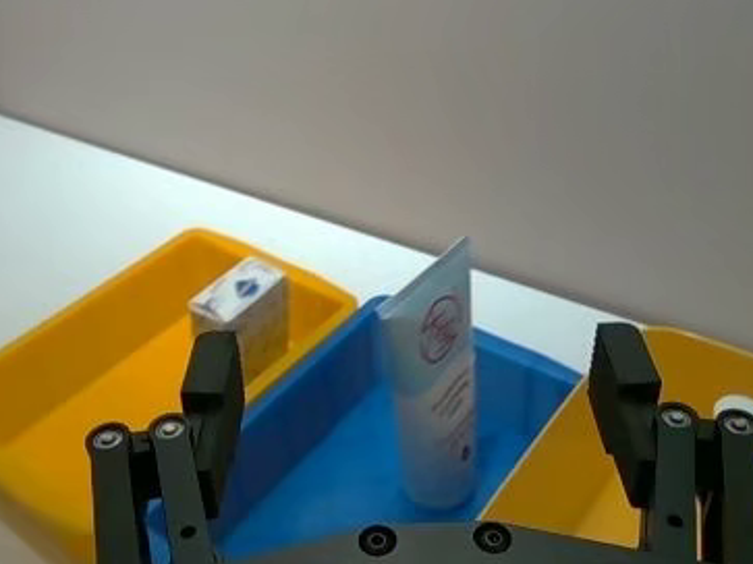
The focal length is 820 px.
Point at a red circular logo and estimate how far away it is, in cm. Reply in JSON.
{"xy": [438, 330], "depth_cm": 43.9}
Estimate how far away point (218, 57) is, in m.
0.760
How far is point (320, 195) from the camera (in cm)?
79.4
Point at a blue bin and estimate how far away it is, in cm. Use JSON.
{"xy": [314, 475], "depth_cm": 55.4}
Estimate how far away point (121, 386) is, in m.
0.626
